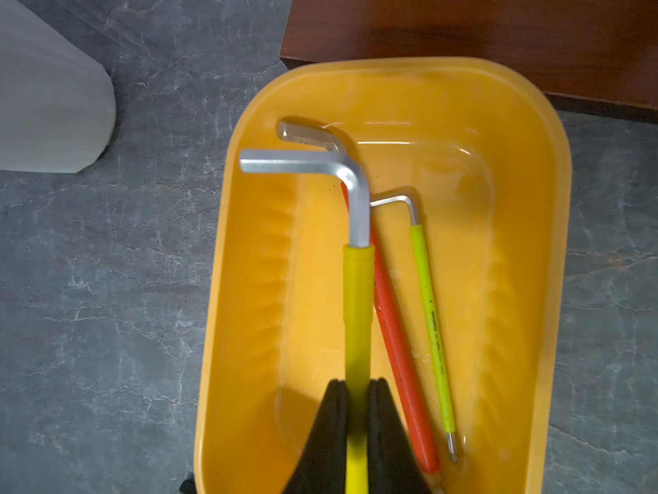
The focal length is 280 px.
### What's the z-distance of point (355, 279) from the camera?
8.0 centimetres

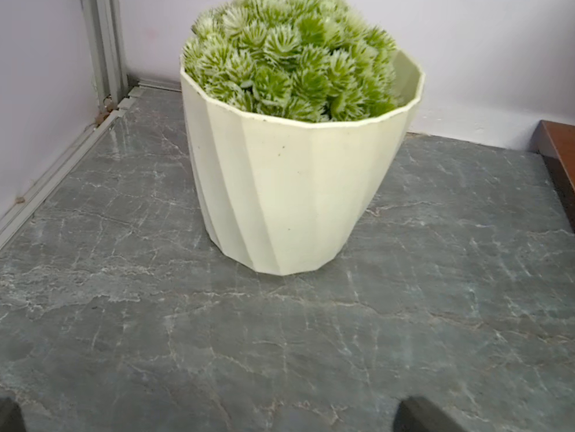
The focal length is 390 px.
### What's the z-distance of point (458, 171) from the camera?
39.2 centimetres

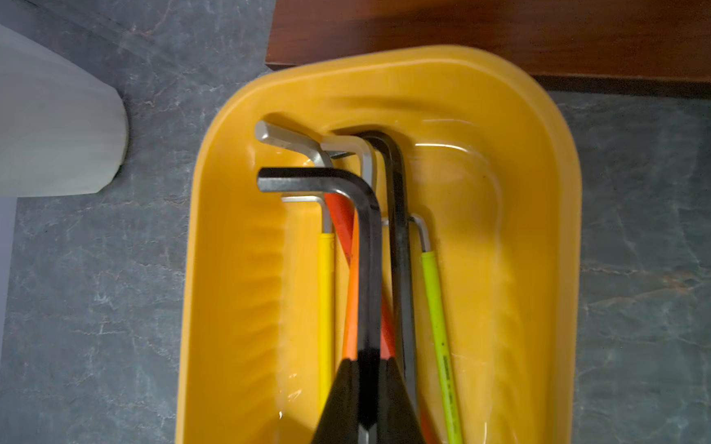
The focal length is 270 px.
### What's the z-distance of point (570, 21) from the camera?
12.6 centimetres

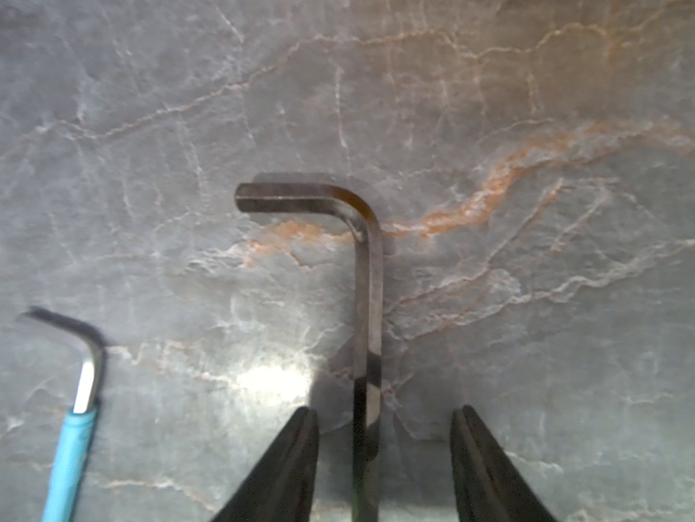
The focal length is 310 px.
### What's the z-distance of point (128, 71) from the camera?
9.9 centimetres

